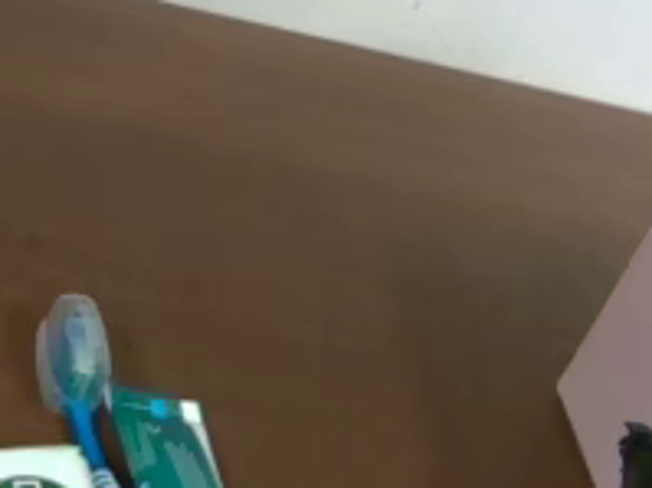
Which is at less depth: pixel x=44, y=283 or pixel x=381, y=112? pixel x=44, y=283
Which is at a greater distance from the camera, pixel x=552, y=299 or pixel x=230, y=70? pixel x=230, y=70
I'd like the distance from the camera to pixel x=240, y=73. 56.7 cm
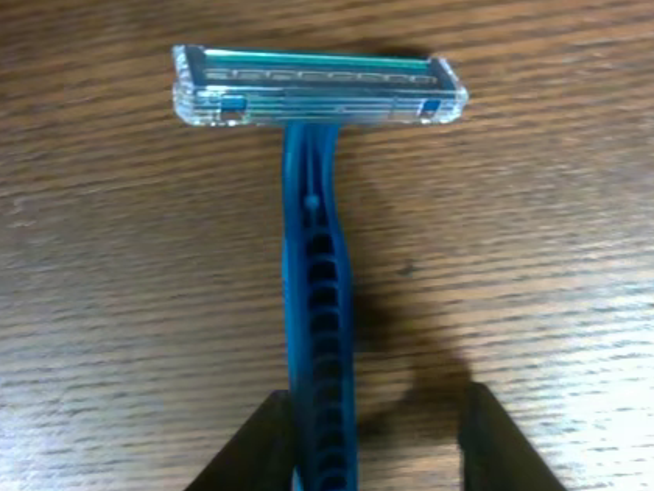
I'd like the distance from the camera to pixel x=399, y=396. 9.9 cm
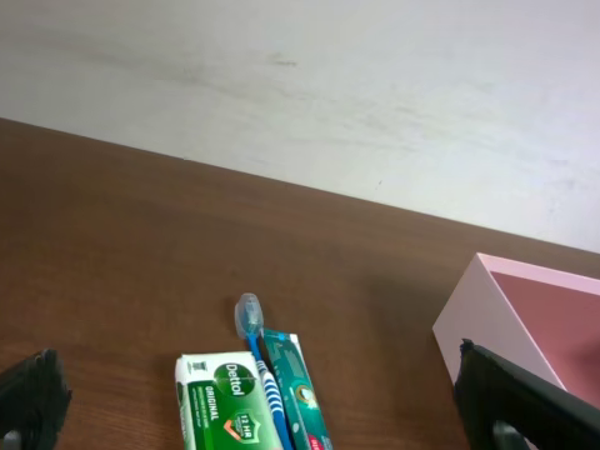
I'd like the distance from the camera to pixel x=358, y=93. 56.7 cm
